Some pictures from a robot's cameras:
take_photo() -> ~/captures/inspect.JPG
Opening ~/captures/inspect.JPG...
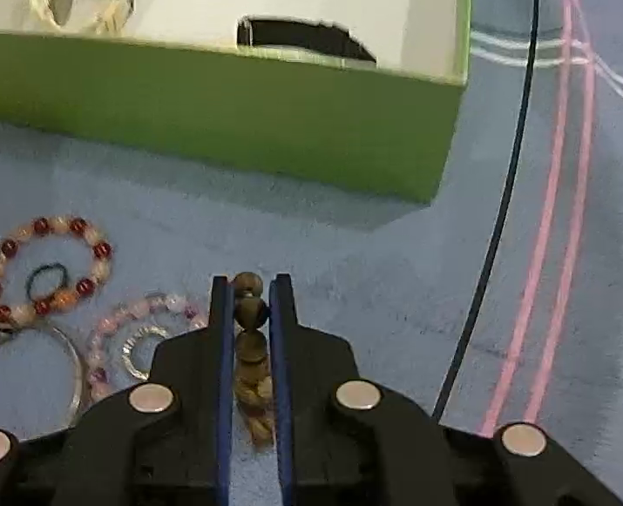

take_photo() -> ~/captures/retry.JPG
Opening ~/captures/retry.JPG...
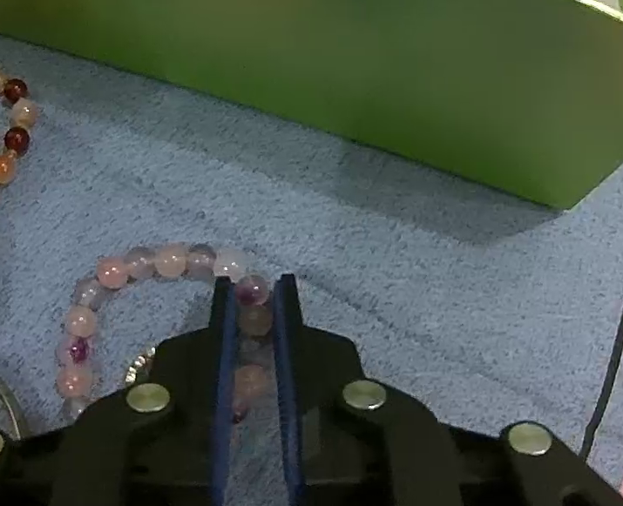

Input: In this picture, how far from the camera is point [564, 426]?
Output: 5.1 in.
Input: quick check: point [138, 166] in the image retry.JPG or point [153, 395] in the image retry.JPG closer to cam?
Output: Point [153, 395] in the image retry.JPG.
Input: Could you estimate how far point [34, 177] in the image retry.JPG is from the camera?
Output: 5.4 in.
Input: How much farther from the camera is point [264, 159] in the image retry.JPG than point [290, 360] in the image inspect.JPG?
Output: 2.3 in.
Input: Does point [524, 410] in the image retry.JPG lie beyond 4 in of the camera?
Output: Yes.
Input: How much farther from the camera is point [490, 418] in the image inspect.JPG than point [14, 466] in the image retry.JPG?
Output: 4.7 in.
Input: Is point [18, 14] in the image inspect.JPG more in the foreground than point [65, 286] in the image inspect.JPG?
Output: No.
